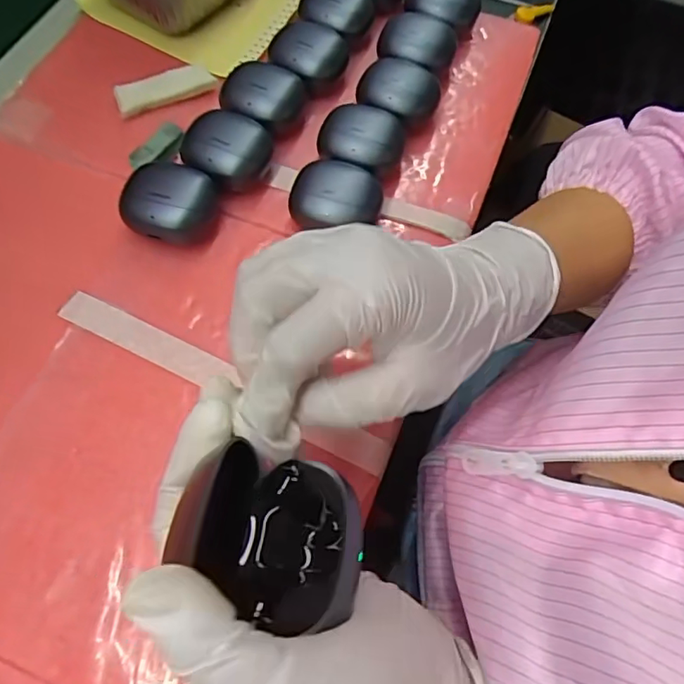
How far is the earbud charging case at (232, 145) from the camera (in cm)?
34.9
